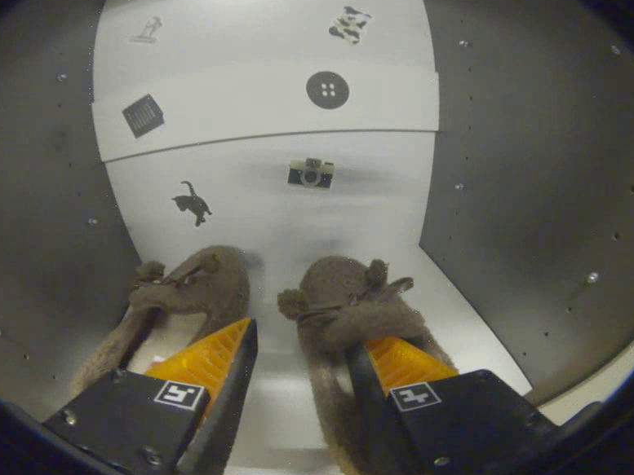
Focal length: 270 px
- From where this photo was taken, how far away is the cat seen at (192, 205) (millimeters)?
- 244 millimeters
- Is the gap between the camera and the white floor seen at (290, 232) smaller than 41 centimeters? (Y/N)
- Y
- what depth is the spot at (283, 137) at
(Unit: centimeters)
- 22.4 centimeters
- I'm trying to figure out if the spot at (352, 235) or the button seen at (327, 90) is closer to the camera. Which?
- the button seen at (327, 90)
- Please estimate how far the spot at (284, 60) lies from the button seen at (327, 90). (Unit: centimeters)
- 5.1 centimeters
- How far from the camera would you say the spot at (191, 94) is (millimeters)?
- 185 millimeters
